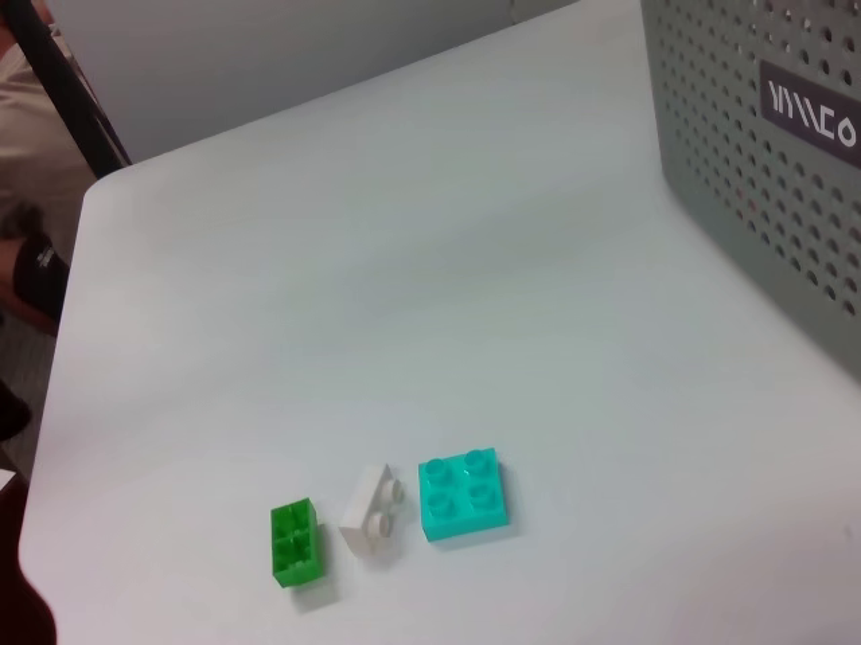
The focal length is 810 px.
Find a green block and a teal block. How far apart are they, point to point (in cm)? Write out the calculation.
Green block: at (297, 542), depth: about 31.2 cm
Teal block: at (464, 493), depth: about 31.1 cm
Difference in the image plane: about 6.6 cm
Depth difference = 31.2 - 31.1 = 0.1 cm
Total distance = sqrt(difference in the image plane^2 + depth difference^2) = sqrt(6.6^2 + 0.1^2) = 6.6 cm
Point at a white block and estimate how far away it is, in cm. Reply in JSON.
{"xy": [371, 511], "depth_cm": 31.1}
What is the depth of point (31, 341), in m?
2.085
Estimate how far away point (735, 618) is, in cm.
25.8
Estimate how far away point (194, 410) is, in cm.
40.8
